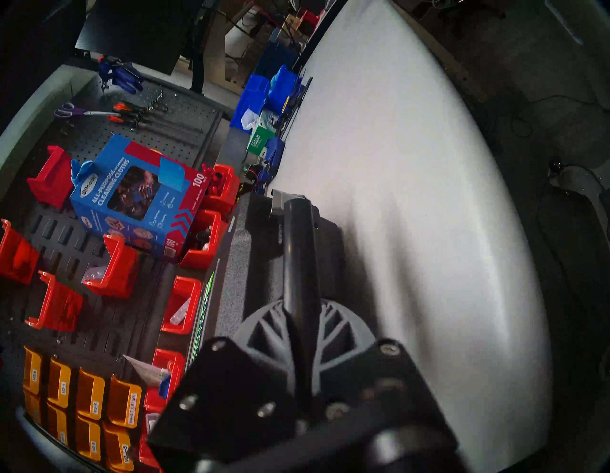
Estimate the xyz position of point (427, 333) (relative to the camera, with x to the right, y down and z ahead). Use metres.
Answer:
(0.076, 0.059, 0.135)

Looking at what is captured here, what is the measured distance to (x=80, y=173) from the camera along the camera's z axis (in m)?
0.364

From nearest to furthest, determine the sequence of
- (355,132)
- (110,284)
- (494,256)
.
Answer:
(494,256), (355,132), (110,284)

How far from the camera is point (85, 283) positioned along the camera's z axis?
359 millimetres

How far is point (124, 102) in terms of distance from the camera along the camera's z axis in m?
0.644

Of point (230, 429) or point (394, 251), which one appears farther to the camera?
point (394, 251)

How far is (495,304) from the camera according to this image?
0.349 feet

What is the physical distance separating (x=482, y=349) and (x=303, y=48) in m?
1.167

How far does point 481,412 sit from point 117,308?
66.6 cm

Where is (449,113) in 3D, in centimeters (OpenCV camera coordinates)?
(11.7, -10.0, 16.8)

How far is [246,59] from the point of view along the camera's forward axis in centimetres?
111.8

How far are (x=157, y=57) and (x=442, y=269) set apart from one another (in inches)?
34.53

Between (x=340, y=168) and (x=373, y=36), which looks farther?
(x=373, y=36)

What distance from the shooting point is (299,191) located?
16.17 inches

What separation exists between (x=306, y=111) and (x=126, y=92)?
69.1 centimetres

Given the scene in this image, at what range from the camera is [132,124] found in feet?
2.127

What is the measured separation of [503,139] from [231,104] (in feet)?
4.150

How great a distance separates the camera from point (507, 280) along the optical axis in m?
0.105

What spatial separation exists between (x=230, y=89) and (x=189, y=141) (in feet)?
1.811

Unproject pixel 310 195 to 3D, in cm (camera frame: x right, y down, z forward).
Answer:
(1.1, -6.6, 35.9)

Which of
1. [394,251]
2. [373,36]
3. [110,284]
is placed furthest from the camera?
[110,284]

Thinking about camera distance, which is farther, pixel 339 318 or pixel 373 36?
pixel 373 36

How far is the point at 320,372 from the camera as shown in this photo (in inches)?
2.77
